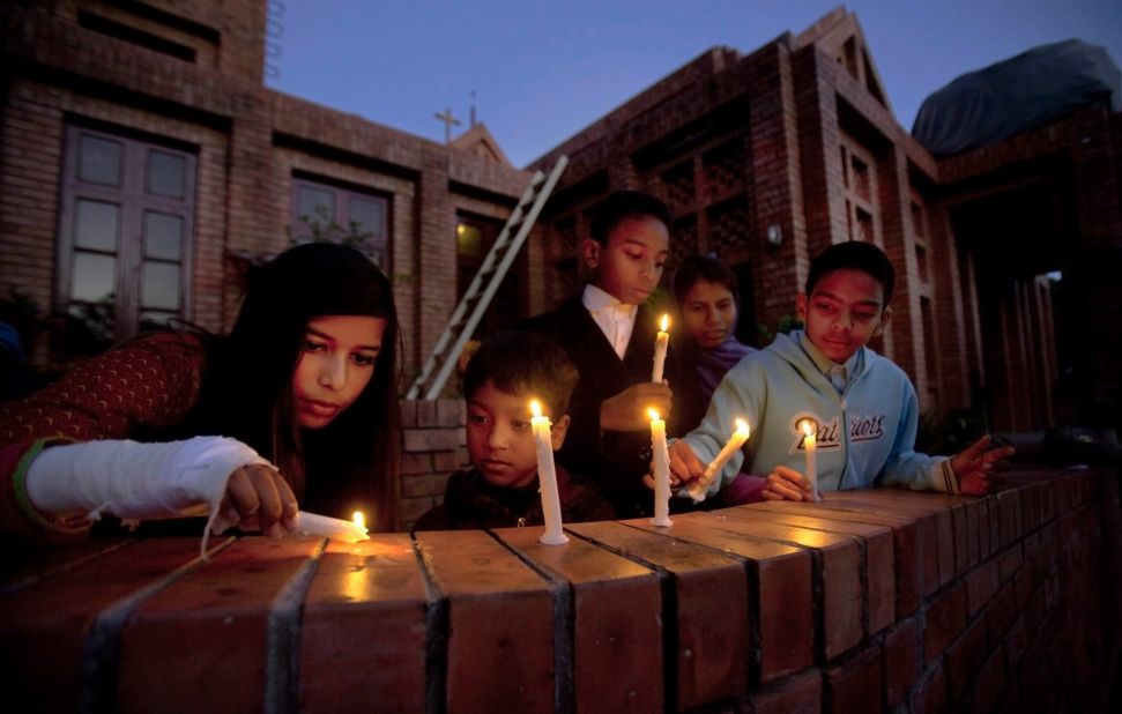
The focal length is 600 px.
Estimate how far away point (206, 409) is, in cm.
85.0
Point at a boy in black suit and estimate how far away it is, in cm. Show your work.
Location: (621, 352)
Edge pixels: (618, 517), (621, 191)
Size in the image = √((621 − 618)² + (517 − 191)²) = 326 px
Real size ≈ 68.6 cm
Depth = focal length × real size / size in the image = 600 × 68.6 / 326 = 126.3 cm
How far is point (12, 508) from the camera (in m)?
0.460
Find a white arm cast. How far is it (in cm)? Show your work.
Location: (138, 476)
Edge pixels: (27, 483), (269, 465)
Size in the image = √((269 − 27)² + (483 − 465)²) = 243 px
Real size ≈ 18.8 cm
Depth = focal length × real size / size in the image = 600 × 18.8 / 243 = 46.4 cm
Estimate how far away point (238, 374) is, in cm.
85.6
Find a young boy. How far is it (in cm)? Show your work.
Location: (830, 398)
Edge pixels: (673, 446), (1010, 448)
Size in the image = √((1010 − 673)² + (448 − 446)²) = 337 px
Real size ≈ 57.4 cm
Depth = focal length × real size / size in the image = 600 × 57.4 / 337 = 102.2 cm
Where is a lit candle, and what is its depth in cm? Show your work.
Location: (547, 477)
Edge pixels: (535, 399), (556, 544)
Size in the image = √((556 − 535)² + (544 − 399)²) = 147 px
Real size ≈ 13.7 cm
Depth = focal length × real size / size in the image = 600 × 13.7 / 147 = 55.9 cm
